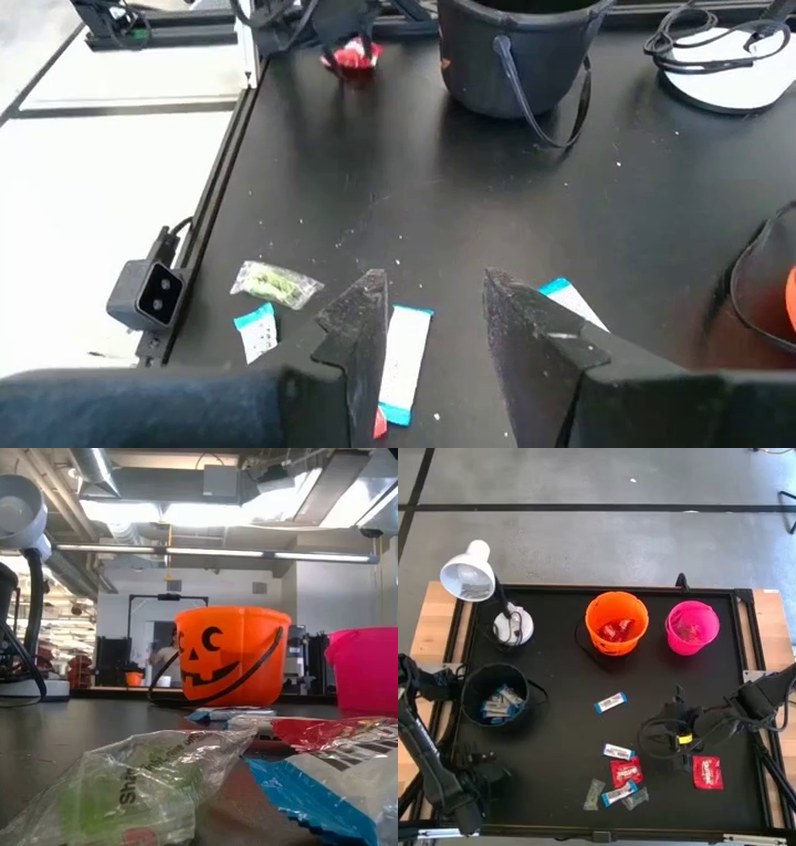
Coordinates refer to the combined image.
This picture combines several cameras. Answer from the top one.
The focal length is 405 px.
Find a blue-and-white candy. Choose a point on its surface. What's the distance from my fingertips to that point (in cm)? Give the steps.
Where the fingertips would meet: at (438, 290), depth ≈ 10.9 cm
Blue-and-white candy: at (404, 349), depth ≈ 30.4 cm
Forward = object depth - fingertip depth = 30.4 - 10.9 = 19.5 cm
Right of the fingertips ≈ -0.6 cm
Down from the fingertips ≈ 7.7 cm
Distance = sqrt(forward^2 + right^2 + down^2) = sqrt(19.5^2 + (-0.6)^2 + 7.7^2) = 21.0 cm
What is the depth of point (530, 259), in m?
0.355
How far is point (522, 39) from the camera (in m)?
0.348
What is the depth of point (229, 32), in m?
0.585
